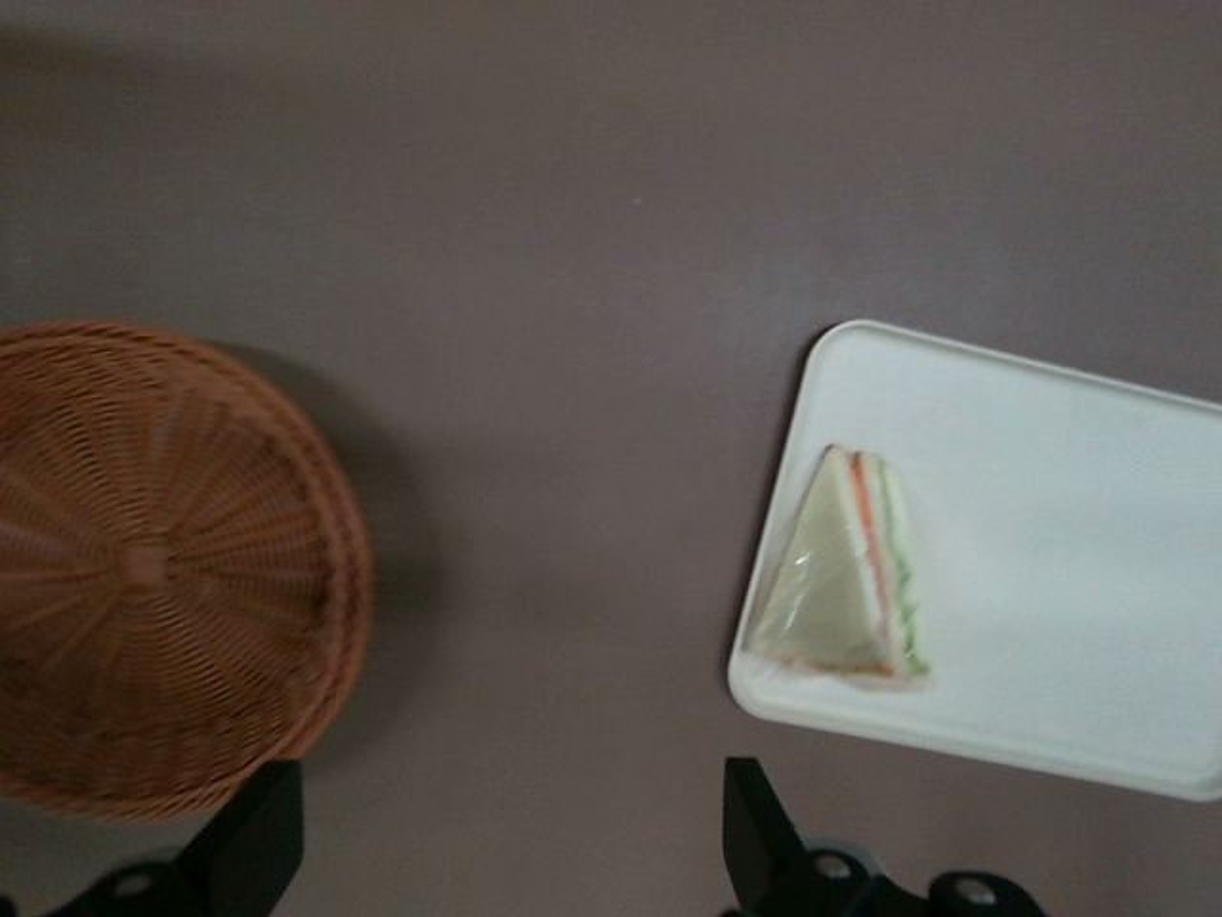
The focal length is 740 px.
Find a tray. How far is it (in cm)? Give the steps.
Position in the image: (1070, 554)
Edges: (970, 756), (1044, 366)
Size in the image = sqrt((1044 - 970)^2 + (756 - 366)^2) = 397 px
Real size ≈ 26.5 cm
Depth = focal length * real size / size in the image = 740 * 26.5 / 397 = 49.4 cm
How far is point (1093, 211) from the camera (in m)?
0.466
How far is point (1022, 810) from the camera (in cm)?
50.7
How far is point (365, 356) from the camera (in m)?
0.458
